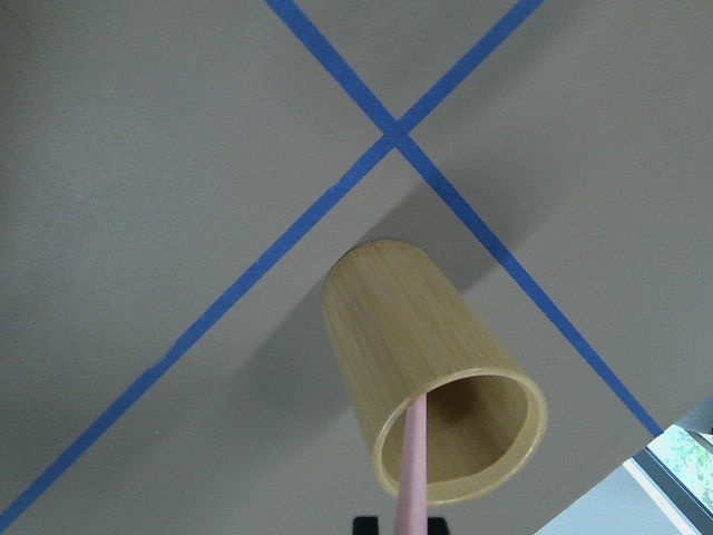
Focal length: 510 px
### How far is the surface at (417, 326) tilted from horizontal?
Approximately 90 deg

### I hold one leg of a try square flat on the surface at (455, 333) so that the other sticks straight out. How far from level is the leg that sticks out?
Approximately 0 deg

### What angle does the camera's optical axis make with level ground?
Approximately 60 deg

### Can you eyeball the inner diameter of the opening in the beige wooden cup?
Approximately 74 mm

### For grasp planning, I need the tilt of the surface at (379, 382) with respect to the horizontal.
Approximately 89 deg

